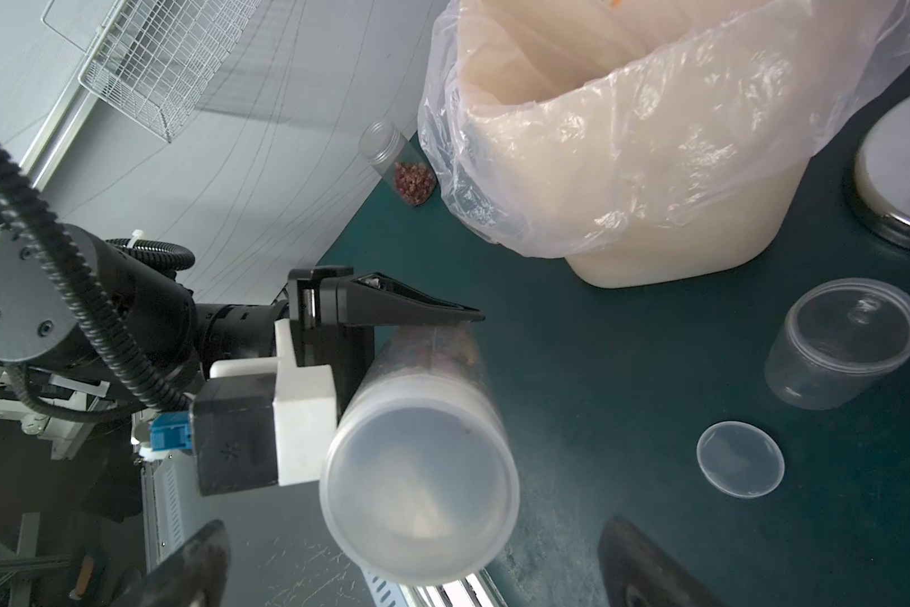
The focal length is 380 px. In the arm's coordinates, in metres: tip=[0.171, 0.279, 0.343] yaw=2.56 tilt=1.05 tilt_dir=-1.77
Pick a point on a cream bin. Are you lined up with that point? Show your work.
Cream bin: pixel (675, 175)
Where the gripper would land if it went straight down: (429, 542)
Offset right in the picture ≈ 0.096 m
Offset up in the picture ≈ 0.162 m
Picture right, in the arm's axes = (cos(yaw), sin(yaw)) = (cos(2.56), sin(2.56)) = (-0.836, 0.549)
Picture up, in the arm's axes = (-sin(yaw), cos(yaw)) = (-0.549, -0.836)
Move = offset right × picture right + offset up × picture up = 0.096 × (-0.836, 0.549) + 0.162 × (-0.549, -0.836) = (-0.169, -0.083) m
Target = tip + move = (0.171, 0.279) + (-0.169, -0.083) = (0.002, 0.196) m
Length of the move = √((-0.169)² + (-0.083)²) = 0.188 m
Lined up (within 0.02 m)? 0.188 ≥ 0.02, so no
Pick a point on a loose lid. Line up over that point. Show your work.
Loose lid: pixel (740, 460)
Where the gripper would land if it went straight down: (429, 542)
Offset right in the picture ≈ 0.106 m
Offset up in the picture ≈ 0.055 m
Picture right, in the arm's axes = (cos(yaw), sin(yaw)) = (cos(2.56), sin(2.56)) = (-0.836, 0.549)
Picture up, in the arm's axes = (-sin(yaw), cos(yaw)) = (-0.549, -0.836)
Move = offset right × picture right + offset up × picture up = 0.106 × (-0.836, 0.549) + 0.055 × (-0.549, -0.836) = (-0.119, 0.012) m
Target = tip + move = (0.171, 0.279) + (-0.119, 0.012) = (0.052, 0.291) m
Length of the move = √((-0.119)² + 0.012²) = 0.120 m
Already lined up (within 0.02 m)? 0.120 ≥ 0.02, so no
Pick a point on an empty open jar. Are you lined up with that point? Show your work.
Empty open jar: pixel (844, 345)
Where the gripper would land if it went straight down: (429, 542)
Offset right in the picture ≈ 0.166 m
Offset up in the picture ≈ 0.102 m
Picture right, in the arm's axes = (cos(yaw), sin(yaw)) = (cos(2.56), sin(2.56)) = (-0.836, 0.549)
Picture up, in the arm's axes = (-sin(yaw), cos(yaw)) = (-0.549, -0.836)
Move = offset right × picture right + offset up × picture up = 0.166 × (-0.836, 0.549) + 0.102 × (-0.549, -0.836) = (-0.195, 0.006) m
Target = tip + move = (0.171, 0.279) + (-0.195, 0.006) = (-0.024, 0.285) m
Length of the move = √((-0.195)² + 0.006²) = 0.195 m
Lined up (within 0.02 m)? 0.195 ≥ 0.02, so no
